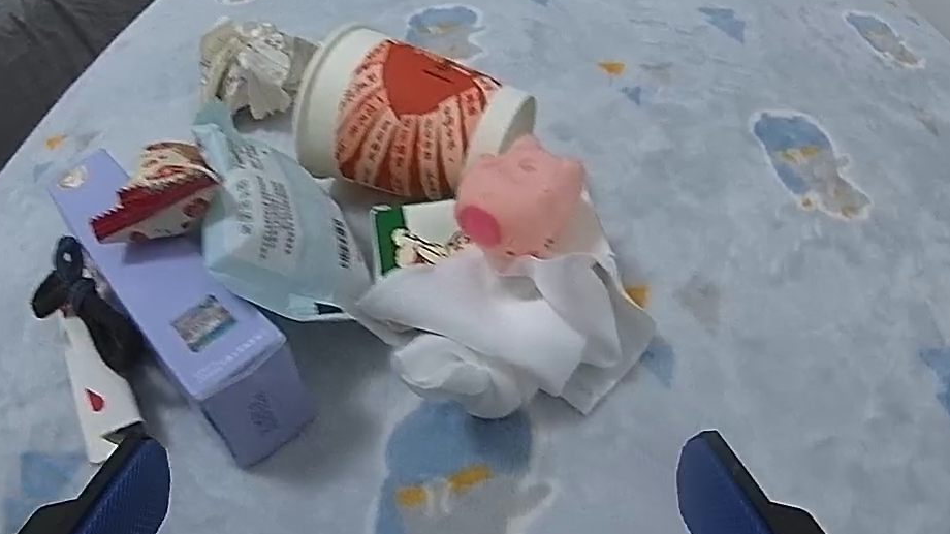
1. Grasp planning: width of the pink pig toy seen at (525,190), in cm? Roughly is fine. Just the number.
4
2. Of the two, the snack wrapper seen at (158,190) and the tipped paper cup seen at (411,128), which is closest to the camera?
snack wrapper
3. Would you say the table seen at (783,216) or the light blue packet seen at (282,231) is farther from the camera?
table
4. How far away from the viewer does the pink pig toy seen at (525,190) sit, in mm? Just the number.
189
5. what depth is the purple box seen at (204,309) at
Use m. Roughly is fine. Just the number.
0.18
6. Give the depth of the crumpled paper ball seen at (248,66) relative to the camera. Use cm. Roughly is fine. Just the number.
30
